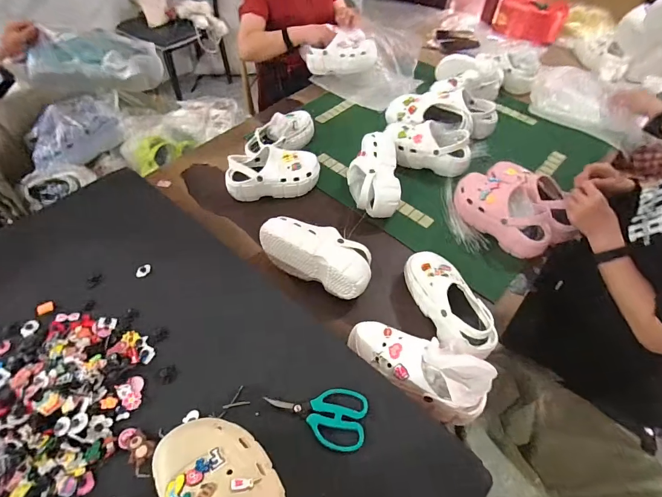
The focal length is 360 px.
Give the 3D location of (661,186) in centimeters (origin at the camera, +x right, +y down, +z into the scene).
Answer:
(74.6, -14.0, 80.8)

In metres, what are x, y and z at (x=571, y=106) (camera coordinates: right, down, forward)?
(0.864, -0.509, 1.285)

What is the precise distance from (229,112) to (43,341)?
100.5cm

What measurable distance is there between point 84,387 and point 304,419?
337mm

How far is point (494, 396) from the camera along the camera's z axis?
0.75 meters

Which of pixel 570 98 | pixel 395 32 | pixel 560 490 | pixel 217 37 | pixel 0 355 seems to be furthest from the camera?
pixel 217 37

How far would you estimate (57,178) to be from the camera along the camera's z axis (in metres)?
1.01

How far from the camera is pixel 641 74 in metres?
1.44

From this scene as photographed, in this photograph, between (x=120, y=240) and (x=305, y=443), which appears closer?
(x=305, y=443)

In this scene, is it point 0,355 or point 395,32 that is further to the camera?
point 395,32

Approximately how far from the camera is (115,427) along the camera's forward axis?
1.698 feet

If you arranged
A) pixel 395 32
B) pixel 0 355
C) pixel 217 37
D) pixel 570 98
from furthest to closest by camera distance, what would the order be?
pixel 217 37
pixel 395 32
pixel 570 98
pixel 0 355

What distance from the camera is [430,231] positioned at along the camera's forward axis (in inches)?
36.93

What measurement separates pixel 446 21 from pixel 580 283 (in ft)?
4.59

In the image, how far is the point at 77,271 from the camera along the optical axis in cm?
68.1

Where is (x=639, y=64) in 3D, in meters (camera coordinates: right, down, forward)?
(1.229, -0.732, 1.423)

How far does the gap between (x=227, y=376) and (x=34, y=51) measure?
897 mm

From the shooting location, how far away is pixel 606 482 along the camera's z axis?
745 millimetres

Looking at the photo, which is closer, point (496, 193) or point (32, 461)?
point (32, 461)

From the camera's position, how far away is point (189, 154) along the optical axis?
110.6 cm

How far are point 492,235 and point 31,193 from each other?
49.25 inches

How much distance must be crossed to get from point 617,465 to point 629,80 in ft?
5.12

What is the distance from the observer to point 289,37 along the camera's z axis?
51.30 inches
